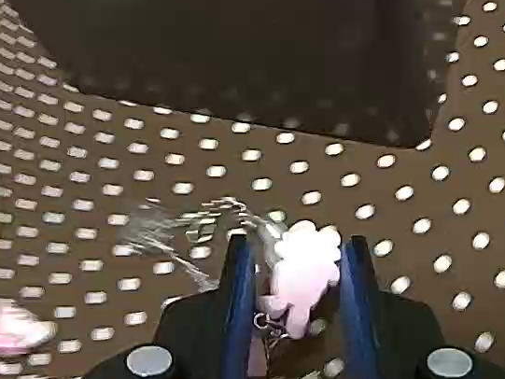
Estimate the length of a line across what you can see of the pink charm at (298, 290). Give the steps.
True size ≈ 2.7 cm
Edges: (286, 333), (316, 228)
Apparent size = sqrt((316 - 286)^2 + (333 - 228)^2) = 109 px
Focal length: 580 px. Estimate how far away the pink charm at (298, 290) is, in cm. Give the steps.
Distance = focal length * true size / apparent size = 580 * 2.7 / 109 = 14.4 cm
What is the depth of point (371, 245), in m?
0.150
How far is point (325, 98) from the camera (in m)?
0.162
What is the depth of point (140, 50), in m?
0.176
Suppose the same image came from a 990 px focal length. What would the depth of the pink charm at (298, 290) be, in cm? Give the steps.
Distance = focal length * true size / apparent size = 990 * 2.7 / 109 = 24.5 cm
